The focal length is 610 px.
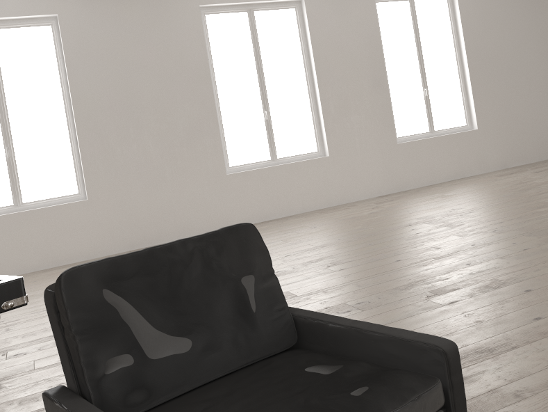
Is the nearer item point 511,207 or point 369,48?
point 511,207

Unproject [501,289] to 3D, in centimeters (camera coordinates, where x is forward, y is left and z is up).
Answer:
(426, -157, -57)

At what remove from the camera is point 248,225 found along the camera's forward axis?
2485 mm

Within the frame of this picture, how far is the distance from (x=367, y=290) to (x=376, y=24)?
675cm

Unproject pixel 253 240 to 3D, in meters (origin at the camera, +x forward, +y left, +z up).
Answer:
(2.46, 0.08, -0.13)

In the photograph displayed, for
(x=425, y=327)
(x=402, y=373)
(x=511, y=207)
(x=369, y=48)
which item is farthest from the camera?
(x=369, y=48)

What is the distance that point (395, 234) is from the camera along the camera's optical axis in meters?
6.86

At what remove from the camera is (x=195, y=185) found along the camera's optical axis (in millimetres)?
9295

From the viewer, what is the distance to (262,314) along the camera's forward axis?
2.34 meters

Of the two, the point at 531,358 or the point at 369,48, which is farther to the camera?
the point at 369,48

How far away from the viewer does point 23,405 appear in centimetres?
369

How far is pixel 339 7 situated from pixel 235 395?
9.04m

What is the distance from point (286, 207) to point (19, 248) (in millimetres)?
3899

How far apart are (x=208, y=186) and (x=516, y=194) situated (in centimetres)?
442

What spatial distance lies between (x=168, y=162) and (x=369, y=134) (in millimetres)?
3466

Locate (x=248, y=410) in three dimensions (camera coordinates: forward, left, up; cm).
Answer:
(184, 7, -58)

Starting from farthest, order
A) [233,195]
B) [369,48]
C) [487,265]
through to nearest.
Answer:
[369,48]
[233,195]
[487,265]

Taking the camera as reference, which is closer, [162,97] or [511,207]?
[511,207]

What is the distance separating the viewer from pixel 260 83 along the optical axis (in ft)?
32.0

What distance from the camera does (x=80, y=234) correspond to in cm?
874

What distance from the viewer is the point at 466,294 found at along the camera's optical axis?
428 centimetres

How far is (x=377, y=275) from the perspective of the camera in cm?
522

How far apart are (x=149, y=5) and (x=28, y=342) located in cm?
558
